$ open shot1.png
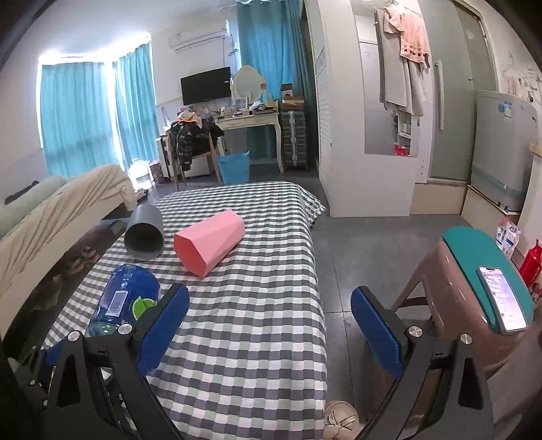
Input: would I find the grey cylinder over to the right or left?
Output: left
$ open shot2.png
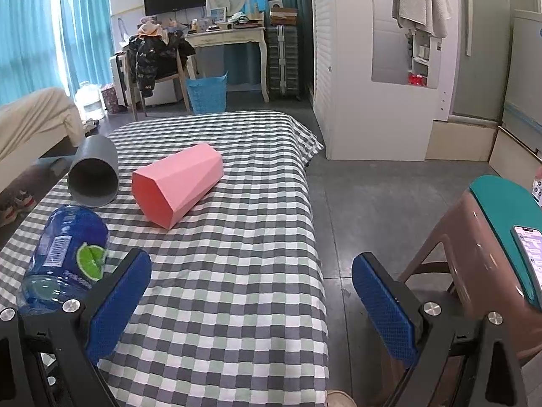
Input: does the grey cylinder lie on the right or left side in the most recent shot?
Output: left
